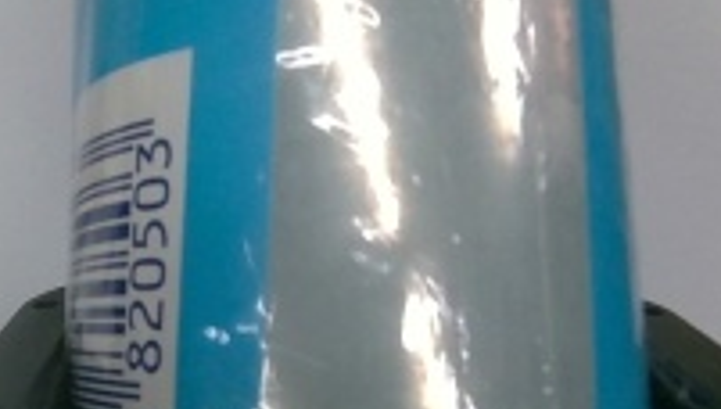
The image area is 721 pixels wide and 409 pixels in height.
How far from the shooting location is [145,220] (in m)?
0.072

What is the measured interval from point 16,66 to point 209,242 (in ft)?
0.626

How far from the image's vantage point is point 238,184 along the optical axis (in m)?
0.070

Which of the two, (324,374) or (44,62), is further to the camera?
(44,62)

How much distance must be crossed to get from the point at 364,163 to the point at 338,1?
15 mm

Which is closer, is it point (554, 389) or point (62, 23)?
point (554, 389)

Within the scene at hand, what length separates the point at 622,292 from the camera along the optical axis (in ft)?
0.255

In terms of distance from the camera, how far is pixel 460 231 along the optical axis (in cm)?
7.1

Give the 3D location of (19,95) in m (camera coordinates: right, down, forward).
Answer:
(-0.103, -0.033, 0.229)

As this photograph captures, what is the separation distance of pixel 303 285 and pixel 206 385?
0.012 m

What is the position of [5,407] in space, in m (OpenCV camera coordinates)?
(-0.035, 0.020, 0.072)

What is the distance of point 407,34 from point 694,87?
9.39 inches

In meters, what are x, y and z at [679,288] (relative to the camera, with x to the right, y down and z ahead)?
(0.104, 0.029, 0.269)

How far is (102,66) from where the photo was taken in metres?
0.080

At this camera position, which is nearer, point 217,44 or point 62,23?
point 217,44

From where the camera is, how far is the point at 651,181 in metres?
0.275

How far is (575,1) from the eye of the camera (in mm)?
80

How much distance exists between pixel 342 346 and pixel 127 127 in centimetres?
3.1

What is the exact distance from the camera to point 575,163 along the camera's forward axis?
0.250ft

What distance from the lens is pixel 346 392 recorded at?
0.217 ft
